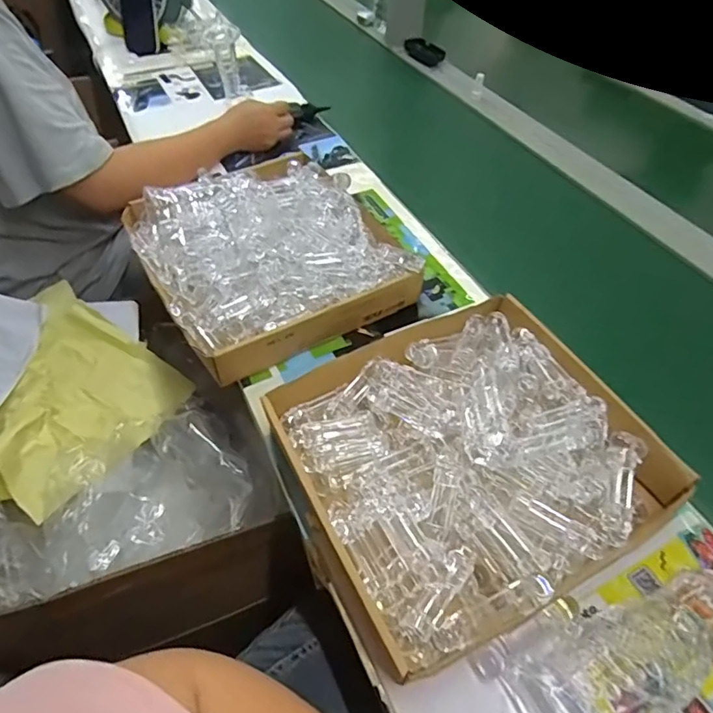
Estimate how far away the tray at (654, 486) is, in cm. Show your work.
Opposite edges: (315, 572), (622, 401)
Physical span ≈ 33.7 cm
Span in the image = √((622 − 315)² + (572 − 401)²) = 351 px
Focal length ≈ 500 px
Depth = focal length × physical span / span in the image = 500 × 33.7 / 351 = 48.0 cm
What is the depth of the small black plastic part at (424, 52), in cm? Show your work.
Opposite edges: (404, 41), (442, 61)
Physical span ≈ 10.0 cm
Span in the image = √((442 − 404)² + (61 − 41)²) = 43 px
Depth = focal length × physical span / span in the image = 500 × 10.0 / 43 = 116.3 cm
